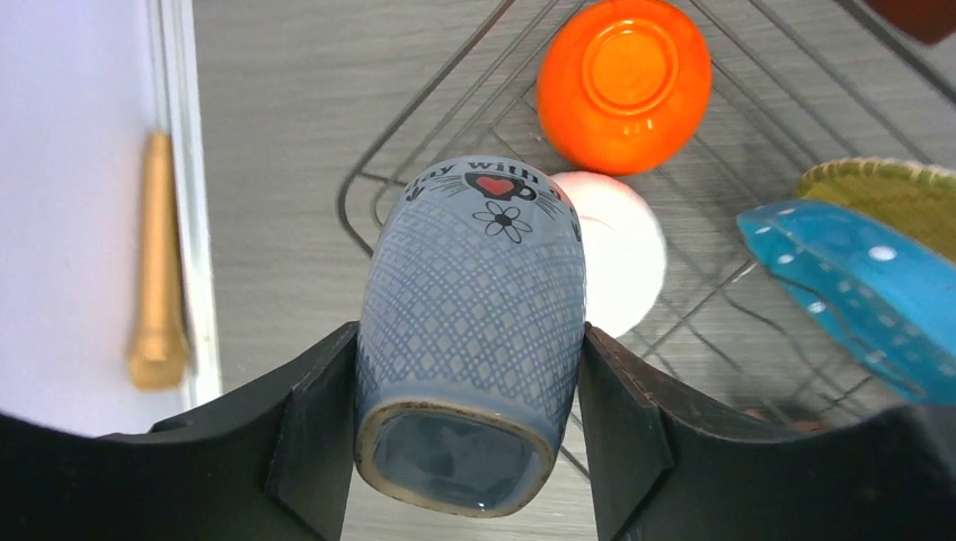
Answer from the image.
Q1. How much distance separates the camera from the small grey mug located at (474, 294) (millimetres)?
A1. Estimated at 111 millimetres.

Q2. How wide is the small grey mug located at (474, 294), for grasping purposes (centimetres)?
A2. I'd say 5.6 centimetres.

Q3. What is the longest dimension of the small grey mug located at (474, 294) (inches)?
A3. It measures roughly 3.8 inches.

